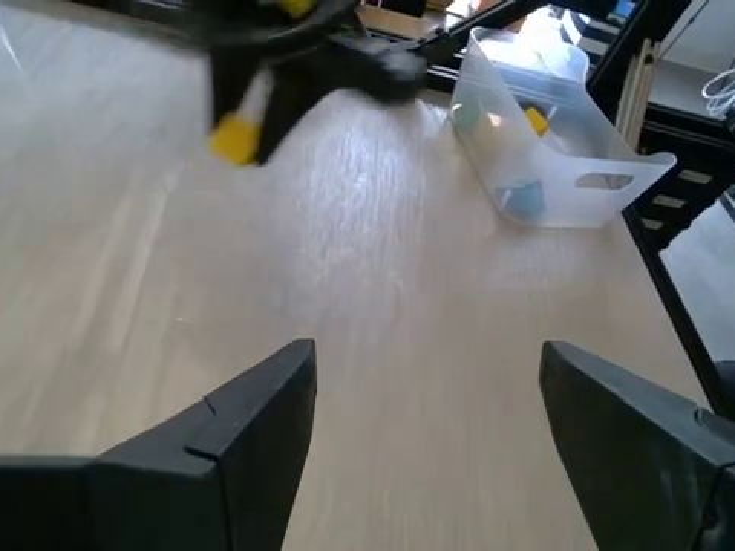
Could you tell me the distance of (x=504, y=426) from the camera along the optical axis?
12.10 inches

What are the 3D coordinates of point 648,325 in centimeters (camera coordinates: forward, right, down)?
(39.9, 22.8, 4.0)

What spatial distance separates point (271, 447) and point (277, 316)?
9.54 inches

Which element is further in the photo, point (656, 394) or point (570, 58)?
point (570, 58)

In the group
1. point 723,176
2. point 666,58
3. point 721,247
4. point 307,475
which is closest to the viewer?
point 307,475

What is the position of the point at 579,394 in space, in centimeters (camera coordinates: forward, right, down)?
(8.7, 3.7, 2.1)

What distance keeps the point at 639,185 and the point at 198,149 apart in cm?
36.8

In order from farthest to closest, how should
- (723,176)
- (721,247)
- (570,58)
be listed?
1. (721,247)
2. (723,176)
3. (570,58)

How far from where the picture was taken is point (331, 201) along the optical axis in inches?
15.49

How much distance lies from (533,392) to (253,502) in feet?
0.956

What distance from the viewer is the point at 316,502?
0.252 m

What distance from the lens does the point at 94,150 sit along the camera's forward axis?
0.363 m

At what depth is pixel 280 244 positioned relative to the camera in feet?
1.157

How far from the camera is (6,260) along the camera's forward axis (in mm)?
292

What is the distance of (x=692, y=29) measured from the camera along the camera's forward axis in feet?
8.738

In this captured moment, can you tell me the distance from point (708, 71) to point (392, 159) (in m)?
3.128

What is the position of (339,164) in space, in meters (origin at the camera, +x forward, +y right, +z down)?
(0.425, -0.024, -0.095)

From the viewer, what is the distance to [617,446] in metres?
0.075

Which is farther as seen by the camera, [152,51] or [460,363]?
[152,51]

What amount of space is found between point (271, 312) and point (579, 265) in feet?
0.874

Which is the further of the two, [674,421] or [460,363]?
[460,363]

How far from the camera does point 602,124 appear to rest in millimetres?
489

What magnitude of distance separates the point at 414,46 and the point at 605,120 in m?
0.211
